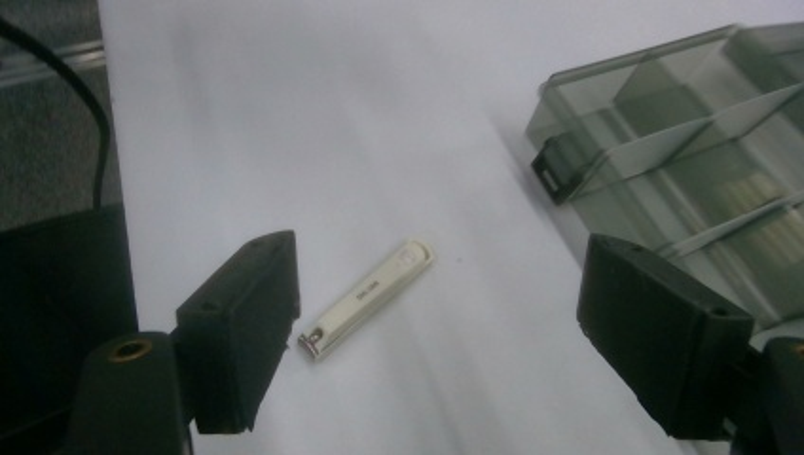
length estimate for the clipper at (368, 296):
7.1cm
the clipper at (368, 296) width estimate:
1.4cm
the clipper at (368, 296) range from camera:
17.4cm
